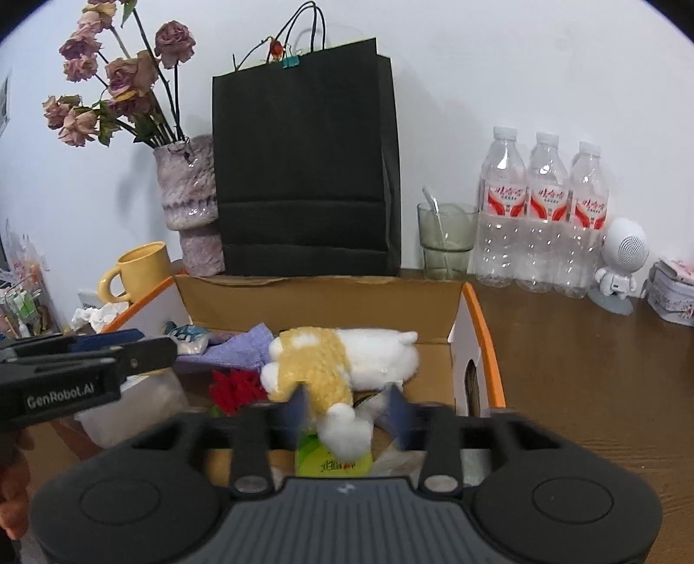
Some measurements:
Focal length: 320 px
the white figurine at (x=620, y=265) distance from lens (millimetres): 331
the yellow-and-white plush toy at (x=338, y=360) z-depth (millimetres): 221
measured depth of the spot at pixel (x=586, y=121) (millimetres): 302
depth of the purple cloth at (x=243, y=347) (millimetres): 299
the green pack at (x=332, y=463) depth (from camera) (millimetres): 186
